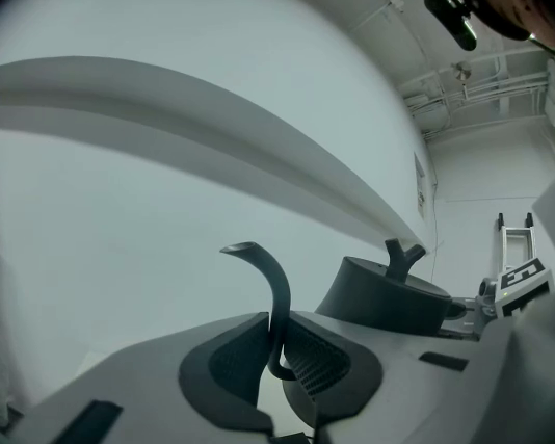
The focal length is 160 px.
How far does the surface at 146,141 lie from the point of view of this shot? [mm] 344
Figure out whether the surface at 229,95 or the surface at 295,147 is nearer the camera. surface at 229,95
Estimate the distance between the camera and the surface at 308,206. [mm] 630
What's the distance from my viewpoint to the surface at 293,182? [mm] 599
How far is the surface at 238,295 from me, looking through this camera? [mm] 458
Quick one: depth of the surface at 266,210? [mm] 530
If you measured straight from the surface at 295,147 to the surface at 308,206 with a ruler, what would you get? [mm] 238
